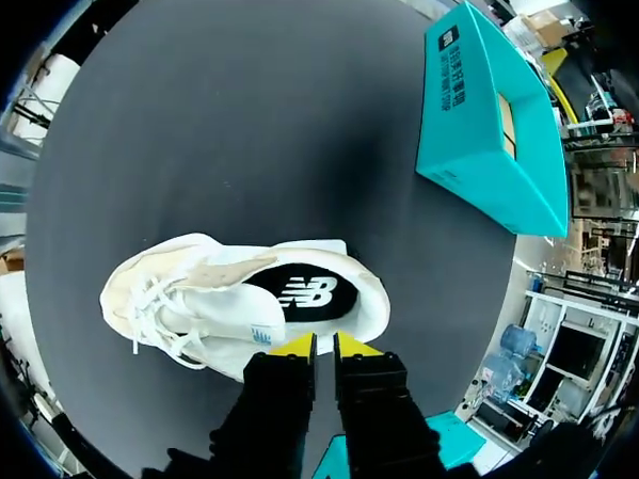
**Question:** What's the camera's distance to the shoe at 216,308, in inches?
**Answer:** About 5.7in.

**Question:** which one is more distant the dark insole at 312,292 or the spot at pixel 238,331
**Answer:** The dark insole at 312,292.

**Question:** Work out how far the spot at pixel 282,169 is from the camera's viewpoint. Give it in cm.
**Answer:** About 23.3cm.

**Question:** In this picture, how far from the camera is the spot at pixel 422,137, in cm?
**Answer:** About 26.6cm.

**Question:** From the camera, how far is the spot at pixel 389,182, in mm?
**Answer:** About 265mm.

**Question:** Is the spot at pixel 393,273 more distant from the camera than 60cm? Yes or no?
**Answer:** No.

